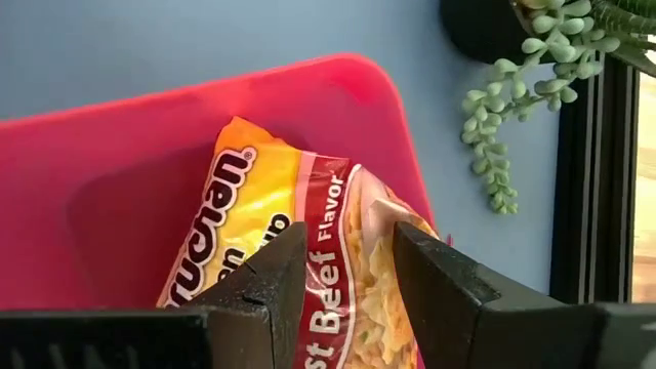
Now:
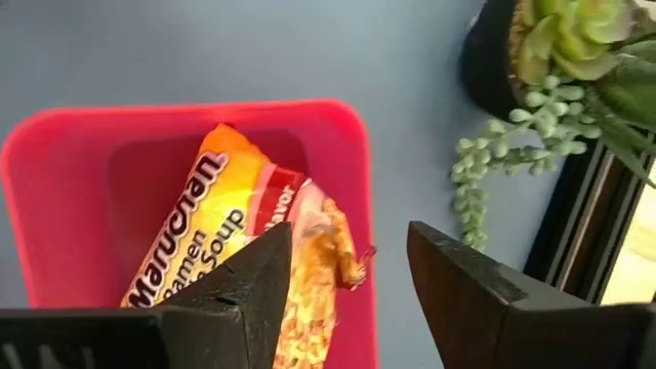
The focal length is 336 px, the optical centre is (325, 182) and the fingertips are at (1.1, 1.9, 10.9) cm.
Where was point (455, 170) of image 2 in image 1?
[468, 128]
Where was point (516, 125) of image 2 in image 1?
[528, 59]
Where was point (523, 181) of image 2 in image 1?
[530, 128]
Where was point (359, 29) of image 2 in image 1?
out of view
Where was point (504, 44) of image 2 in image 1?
out of view
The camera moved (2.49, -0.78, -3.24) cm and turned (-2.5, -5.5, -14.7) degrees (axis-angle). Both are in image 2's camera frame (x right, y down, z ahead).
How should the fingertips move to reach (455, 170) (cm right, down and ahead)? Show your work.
Same point in image 1: (468, 128)
Lens distortion: small
With the camera's turn undone = (468, 128) rotated by (2.5, 5.5, 14.7) degrees = (520, 155)
Disparity in x = 520 - 455 = 65 px
Pixels from centre = 520 - 325 = 195 px
Depth = (focal length × move right - pixels from centre × move ahead) / disparity = (336 × 2.49 - 195 × (-3.24)) / 65 = (836.64 - (-631.8)) / 65 = 1468.44 / 65 = 22.6 cm
Right of the camera = (x - centre x) × depth / focal length = (455 - 325) × 22.6 / 336 = 8.7 cm
Down from the camera = (y - centre y) × depth / focal length = (170 - 182) × 22.6 / 336 = -0.8 cm
Offset = (right, down, depth) - fingertips = (8.7, -0.8, 22.6) - (1.1, 1.9, 10.9) = (7.6, -2.7, 11.7) cm
Between the fingers? no
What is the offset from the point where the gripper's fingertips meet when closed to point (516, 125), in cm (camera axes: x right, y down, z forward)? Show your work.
Same point in image 1: (528, 59)
Lens distortion: small
With the camera's turn undone = (528, 59) rotated by (2.5, 5.5, 14.7) degrees = (608, 98)
Disparity in x = 608 - 516 = 92 px
Pixels from centre = 608 - 325 = 283 px
Depth = (focal length × move right - pixels from centre × move ahead) / disparity = (336 × 2.49 - 283 × (-3.24)) / 92 = (836.64 - (-916.92)) / 92 = 1753.56 / 92 = 19.1 cm
Right of the camera = (x - centre x) × depth / focal length = (516 - 325) × 19.1 / 336 = 10.9 cm
Down from the camera = (y - centre y) × depth / focal length = (125 - 182) × 19.1 / 336 = -3.2 cm
Offset = (right, down, depth) - fingertips = (10.9, -3.2, 19.1) - (1.1, 1.9, 10.9) = (9.8, -5.1, 8.2) cm
Between the fingers? no
